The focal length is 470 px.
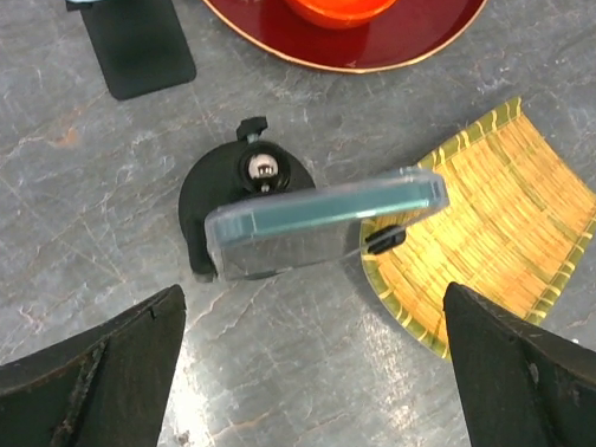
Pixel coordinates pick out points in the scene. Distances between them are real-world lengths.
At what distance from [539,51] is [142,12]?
1.179 ft

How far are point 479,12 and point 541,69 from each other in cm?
8.0

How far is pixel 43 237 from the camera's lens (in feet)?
1.18

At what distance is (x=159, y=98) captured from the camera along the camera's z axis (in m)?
0.38

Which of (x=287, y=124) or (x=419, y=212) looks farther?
(x=287, y=124)

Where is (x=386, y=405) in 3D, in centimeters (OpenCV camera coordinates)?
(7.4, 15.3, 38.2)

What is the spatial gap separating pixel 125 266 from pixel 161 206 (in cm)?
5.4

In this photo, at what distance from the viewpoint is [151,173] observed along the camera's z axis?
1.231ft

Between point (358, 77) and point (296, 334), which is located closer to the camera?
point (296, 334)

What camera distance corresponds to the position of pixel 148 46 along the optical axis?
0.38m

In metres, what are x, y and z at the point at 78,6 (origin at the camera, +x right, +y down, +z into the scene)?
(-0.145, -0.144, 0.316)

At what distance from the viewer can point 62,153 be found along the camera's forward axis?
367 mm

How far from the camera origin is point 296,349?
377 mm

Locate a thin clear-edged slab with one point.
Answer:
(313, 221)

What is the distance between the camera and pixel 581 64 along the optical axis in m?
0.44

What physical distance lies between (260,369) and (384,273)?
0.413 feet

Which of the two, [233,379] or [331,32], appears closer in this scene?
[233,379]

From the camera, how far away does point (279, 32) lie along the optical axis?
1.284 ft
